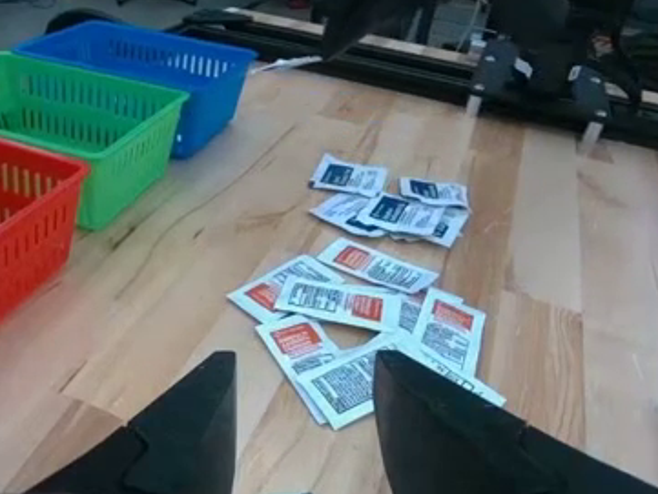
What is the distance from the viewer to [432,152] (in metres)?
0.498

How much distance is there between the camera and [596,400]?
288 mm

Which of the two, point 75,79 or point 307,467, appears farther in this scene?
point 75,79

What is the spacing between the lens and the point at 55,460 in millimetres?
209

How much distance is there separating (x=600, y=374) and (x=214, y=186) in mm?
254

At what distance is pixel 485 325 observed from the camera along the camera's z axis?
1.052 ft

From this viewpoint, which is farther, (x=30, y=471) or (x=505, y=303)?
(x=505, y=303)

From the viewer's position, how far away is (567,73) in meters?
0.571

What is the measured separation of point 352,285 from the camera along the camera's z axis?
32.6cm

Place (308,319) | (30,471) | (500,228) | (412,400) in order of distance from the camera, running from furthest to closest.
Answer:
1. (500,228)
2. (308,319)
3. (30,471)
4. (412,400)

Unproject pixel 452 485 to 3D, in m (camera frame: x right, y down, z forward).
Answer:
(0.015, 0.030, 0.075)

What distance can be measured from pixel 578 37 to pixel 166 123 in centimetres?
38.3

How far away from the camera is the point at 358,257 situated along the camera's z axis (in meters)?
0.353

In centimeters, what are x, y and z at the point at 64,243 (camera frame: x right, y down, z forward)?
(-13.6, -0.2, 29.1)

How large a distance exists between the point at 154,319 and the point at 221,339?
0.036 m

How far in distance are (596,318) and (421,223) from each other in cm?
11.5

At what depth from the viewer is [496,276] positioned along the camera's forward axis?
36.3 cm

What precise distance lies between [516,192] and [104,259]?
0.987 ft

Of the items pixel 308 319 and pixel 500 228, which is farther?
pixel 500 228

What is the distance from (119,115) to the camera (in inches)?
15.66

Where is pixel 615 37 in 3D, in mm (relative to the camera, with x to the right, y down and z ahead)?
(246, -182, 555)

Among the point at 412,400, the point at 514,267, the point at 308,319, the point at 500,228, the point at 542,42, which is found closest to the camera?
the point at 412,400

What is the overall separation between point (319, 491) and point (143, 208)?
0.716 ft
